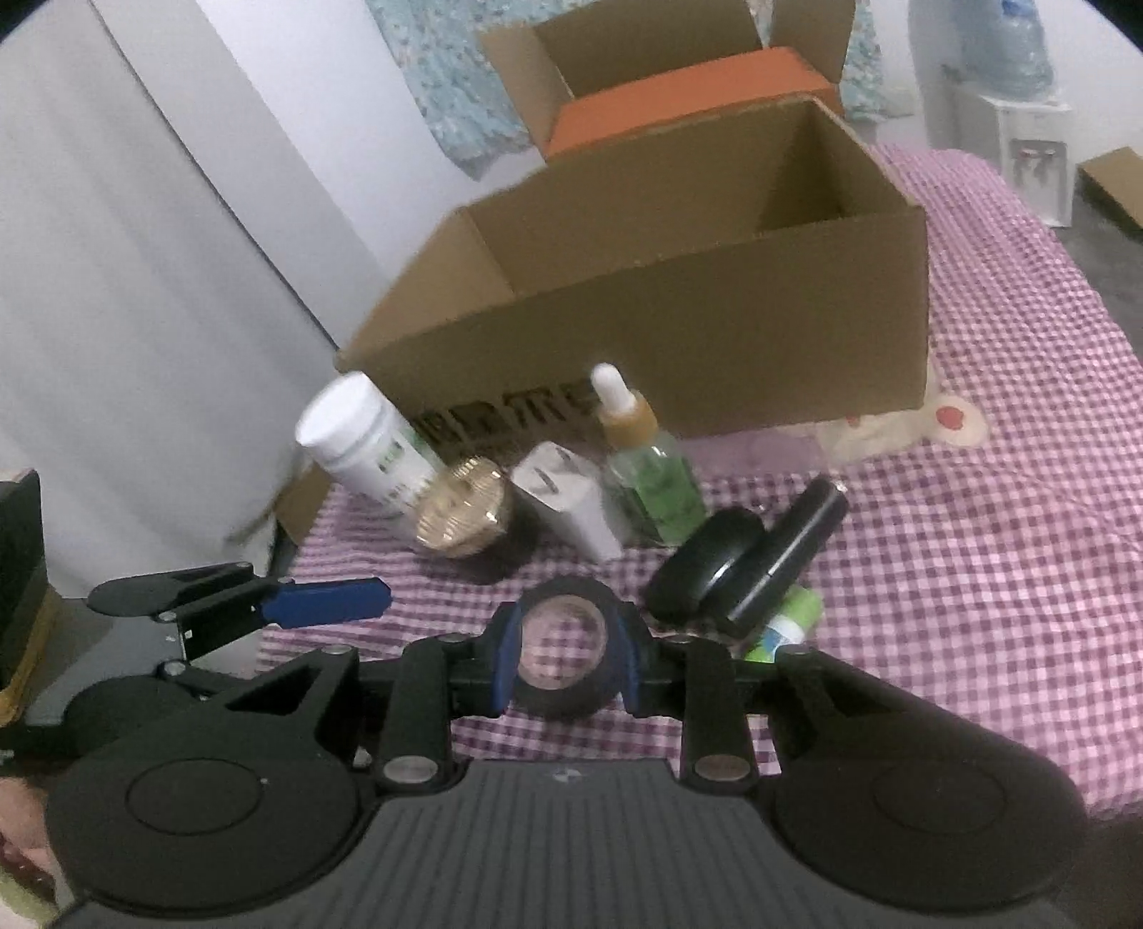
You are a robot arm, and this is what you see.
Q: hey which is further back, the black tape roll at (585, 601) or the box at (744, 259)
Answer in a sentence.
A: Looking at the black tape roll at (585, 601) and the box at (744, 259), the one further back is the black tape roll.
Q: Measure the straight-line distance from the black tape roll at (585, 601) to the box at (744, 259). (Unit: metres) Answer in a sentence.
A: Going straight from the black tape roll at (585, 601) to the box at (744, 259) covers 0.158 m.
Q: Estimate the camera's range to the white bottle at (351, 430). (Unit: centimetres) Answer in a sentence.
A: Seen from the camera, the white bottle at (351, 430) lies at a depth of 24.6 cm.
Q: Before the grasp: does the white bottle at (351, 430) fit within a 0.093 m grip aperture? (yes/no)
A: Yes.
